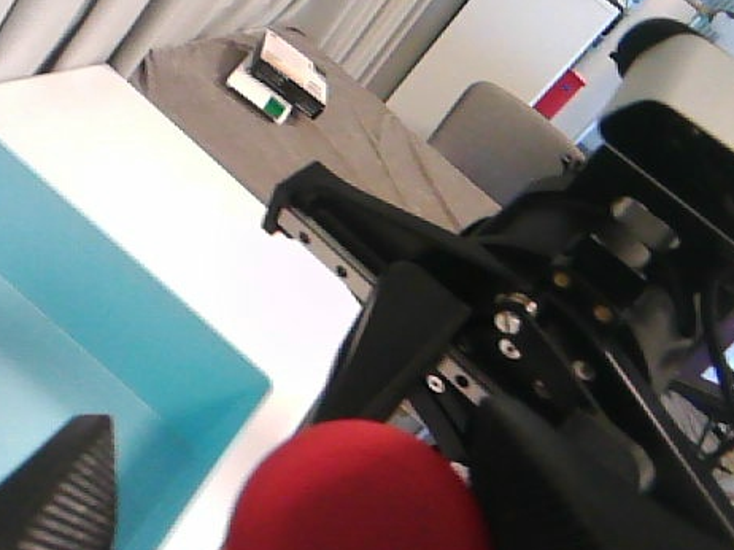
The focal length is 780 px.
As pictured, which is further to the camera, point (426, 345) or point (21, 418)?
point (21, 418)

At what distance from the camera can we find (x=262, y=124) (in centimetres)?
124.6

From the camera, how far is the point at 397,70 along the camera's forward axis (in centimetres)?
261.2

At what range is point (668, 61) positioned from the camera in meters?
0.171

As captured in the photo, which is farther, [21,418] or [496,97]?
[496,97]

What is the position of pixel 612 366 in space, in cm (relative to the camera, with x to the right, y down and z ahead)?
(5.6, 2.1, 18.6)

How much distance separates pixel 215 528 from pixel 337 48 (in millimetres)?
1546

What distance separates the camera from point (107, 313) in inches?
25.17

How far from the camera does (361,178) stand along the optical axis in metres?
1.362

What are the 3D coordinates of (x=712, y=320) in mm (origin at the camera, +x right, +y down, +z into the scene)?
(92, 12, 217)

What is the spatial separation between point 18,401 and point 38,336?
72mm

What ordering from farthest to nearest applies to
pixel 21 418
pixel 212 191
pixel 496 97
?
1. pixel 496 97
2. pixel 212 191
3. pixel 21 418

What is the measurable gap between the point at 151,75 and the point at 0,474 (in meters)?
0.722

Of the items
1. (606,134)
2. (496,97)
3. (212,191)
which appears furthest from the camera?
(496,97)

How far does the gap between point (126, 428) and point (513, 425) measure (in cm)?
57.0

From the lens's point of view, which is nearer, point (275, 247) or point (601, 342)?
point (601, 342)

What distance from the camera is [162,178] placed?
92.1 cm

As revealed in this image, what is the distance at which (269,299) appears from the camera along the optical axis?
2.952ft

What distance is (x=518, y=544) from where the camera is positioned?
0.100m

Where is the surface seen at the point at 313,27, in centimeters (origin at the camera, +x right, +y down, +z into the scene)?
(-12.3, -57.2, 179.1)

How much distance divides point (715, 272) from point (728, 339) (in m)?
0.019

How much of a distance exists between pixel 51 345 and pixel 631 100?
56.6 centimetres

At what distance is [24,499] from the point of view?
86 millimetres
